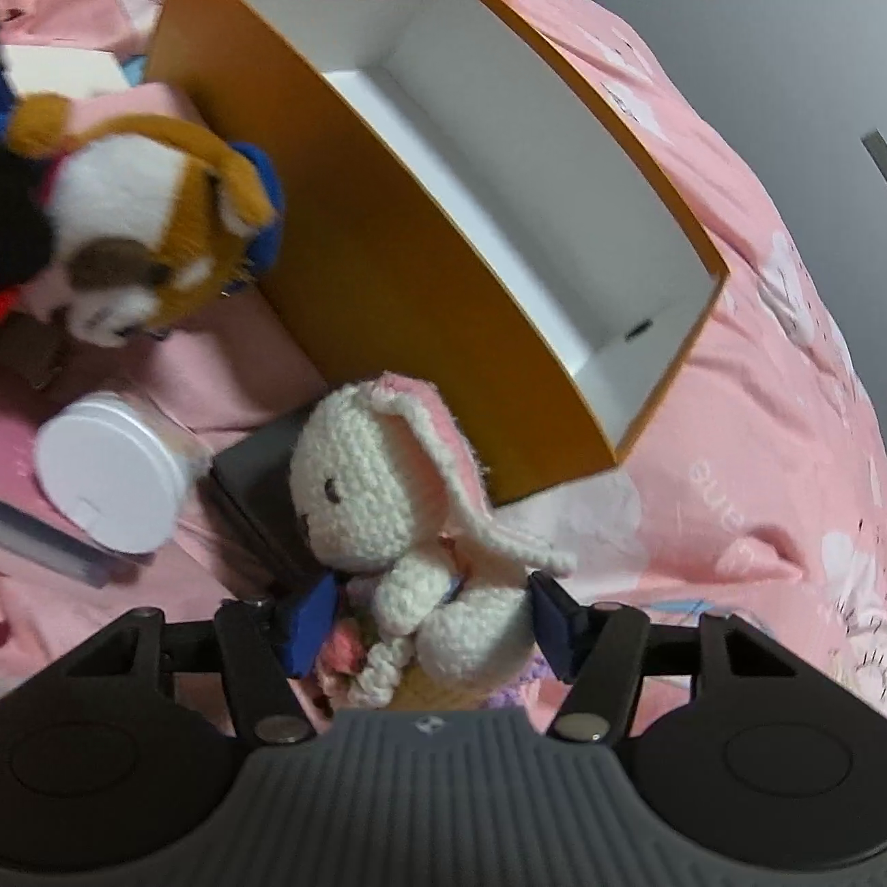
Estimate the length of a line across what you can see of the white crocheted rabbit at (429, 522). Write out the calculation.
Physical span ≈ 8.9 cm
Edge pixels: (388, 374), (476, 690)
Apparent span = √((476 - 388)² + (690 - 374)²) = 328 px
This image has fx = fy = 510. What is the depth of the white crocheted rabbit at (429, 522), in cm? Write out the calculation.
Distance from the camera = focal length · physical span / apparent span = 510 · 8.9 / 328 = 13.8 cm
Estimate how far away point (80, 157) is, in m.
0.077
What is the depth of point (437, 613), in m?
0.125
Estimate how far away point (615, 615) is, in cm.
9.3
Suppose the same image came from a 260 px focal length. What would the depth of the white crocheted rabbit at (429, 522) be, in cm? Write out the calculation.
Distance from the camera = focal length · physical span / apparent span = 260 · 8.9 / 328 = 7.1 cm
